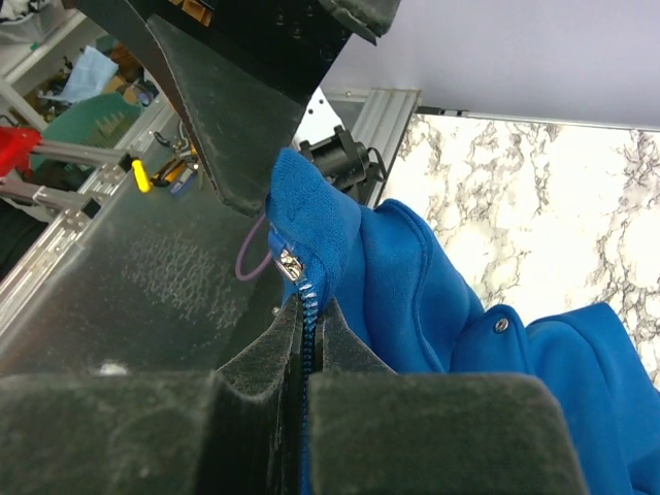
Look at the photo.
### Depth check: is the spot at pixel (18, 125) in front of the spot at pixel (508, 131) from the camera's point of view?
No.

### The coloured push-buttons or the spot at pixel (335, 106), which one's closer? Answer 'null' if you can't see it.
null

